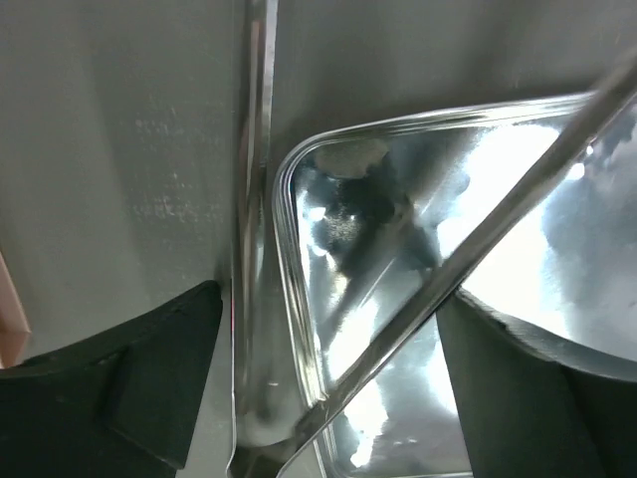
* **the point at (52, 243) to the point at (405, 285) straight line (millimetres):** 135
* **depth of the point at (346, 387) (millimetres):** 174
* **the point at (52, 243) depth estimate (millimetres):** 145
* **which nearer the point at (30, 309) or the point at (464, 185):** point at (464, 185)
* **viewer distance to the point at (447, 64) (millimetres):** 120
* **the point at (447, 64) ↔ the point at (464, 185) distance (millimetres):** 40
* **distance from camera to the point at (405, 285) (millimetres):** 152
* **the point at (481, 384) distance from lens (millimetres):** 104
